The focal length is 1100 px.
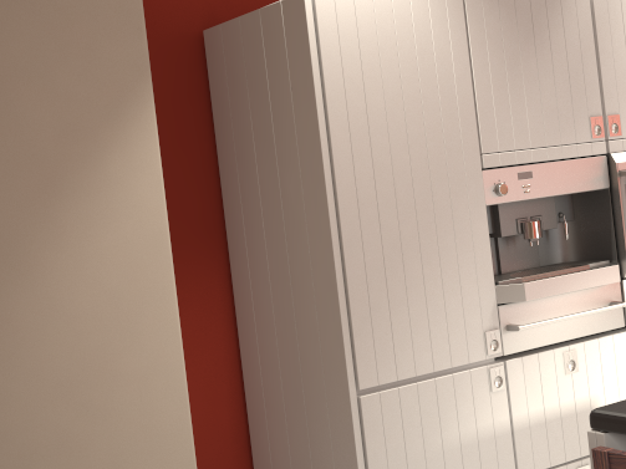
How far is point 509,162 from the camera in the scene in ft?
12.8

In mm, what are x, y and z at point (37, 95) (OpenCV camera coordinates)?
(-828, -420, 3300)

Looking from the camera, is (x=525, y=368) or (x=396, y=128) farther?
(x=525, y=368)

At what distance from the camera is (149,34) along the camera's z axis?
397 cm

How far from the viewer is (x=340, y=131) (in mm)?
3518

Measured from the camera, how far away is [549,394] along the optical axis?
3.98 m

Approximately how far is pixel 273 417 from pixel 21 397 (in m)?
1.02

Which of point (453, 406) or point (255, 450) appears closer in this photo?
point (453, 406)

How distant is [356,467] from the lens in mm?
3542

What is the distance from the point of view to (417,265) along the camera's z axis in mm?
3671

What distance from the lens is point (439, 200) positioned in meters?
3.73

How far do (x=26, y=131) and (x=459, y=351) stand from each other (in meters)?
1.60

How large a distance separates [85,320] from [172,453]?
520mm

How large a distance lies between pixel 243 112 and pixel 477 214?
891 mm

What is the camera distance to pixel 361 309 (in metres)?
3.55

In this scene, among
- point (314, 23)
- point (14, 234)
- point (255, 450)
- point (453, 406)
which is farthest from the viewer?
point (255, 450)

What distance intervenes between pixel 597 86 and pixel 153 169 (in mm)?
1743

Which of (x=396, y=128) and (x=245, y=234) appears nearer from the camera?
(x=396, y=128)

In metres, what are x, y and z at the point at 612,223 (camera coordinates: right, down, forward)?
(1.13, -0.04, 4.19)

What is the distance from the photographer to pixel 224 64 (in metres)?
3.95

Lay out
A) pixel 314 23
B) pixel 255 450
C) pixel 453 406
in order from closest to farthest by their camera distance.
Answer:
pixel 314 23 → pixel 453 406 → pixel 255 450

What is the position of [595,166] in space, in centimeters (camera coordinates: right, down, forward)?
(106, -26, 414)

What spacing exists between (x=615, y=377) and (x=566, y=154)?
2.81ft
